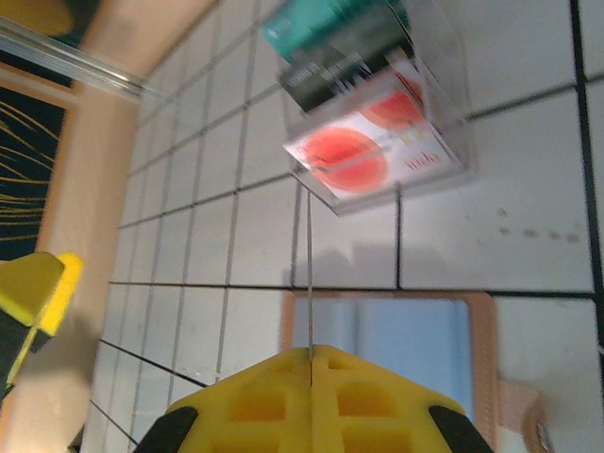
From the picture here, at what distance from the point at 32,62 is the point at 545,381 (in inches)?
35.55

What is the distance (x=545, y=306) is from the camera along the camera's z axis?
6.69 inches

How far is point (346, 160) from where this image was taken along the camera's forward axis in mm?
232

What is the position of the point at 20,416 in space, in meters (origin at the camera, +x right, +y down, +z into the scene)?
(-0.486, 0.321, 0.638)

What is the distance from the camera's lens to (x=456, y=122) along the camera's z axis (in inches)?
7.82

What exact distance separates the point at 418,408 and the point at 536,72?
0.655 ft

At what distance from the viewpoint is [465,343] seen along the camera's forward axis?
0.613 ft

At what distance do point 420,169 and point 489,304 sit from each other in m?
0.082

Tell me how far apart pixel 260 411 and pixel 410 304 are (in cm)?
15.9

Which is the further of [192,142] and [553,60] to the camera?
[192,142]

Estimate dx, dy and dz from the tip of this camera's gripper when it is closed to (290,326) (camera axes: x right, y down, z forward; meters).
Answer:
(-0.011, 0.041, 0.200)

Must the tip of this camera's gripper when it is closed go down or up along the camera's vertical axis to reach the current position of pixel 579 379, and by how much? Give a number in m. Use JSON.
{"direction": "down", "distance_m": 0.029}

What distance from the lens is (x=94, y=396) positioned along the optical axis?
61.9 cm

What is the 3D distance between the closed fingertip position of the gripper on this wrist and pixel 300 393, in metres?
0.026

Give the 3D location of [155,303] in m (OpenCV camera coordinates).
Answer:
(-0.198, 0.098, 0.501)

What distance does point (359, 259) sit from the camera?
0.256 meters

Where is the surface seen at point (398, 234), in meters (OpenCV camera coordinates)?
(0.061, 0.003, 0.236)

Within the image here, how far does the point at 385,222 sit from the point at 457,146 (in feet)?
0.222

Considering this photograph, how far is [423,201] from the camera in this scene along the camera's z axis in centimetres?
22.7

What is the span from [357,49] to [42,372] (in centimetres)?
76.2

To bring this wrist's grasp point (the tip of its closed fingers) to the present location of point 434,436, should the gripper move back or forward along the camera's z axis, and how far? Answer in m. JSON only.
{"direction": "back", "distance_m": 0.038}

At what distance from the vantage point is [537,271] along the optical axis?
0.175 metres

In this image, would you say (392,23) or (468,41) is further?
(468,41)

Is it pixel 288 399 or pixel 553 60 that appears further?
pixel 553 60

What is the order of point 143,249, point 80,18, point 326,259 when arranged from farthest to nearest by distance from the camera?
point 80,18 > point 143,249 > point 326,259

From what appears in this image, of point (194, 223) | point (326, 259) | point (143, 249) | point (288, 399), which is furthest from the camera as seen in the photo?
point (143, 249)

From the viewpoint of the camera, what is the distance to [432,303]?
0.669ft
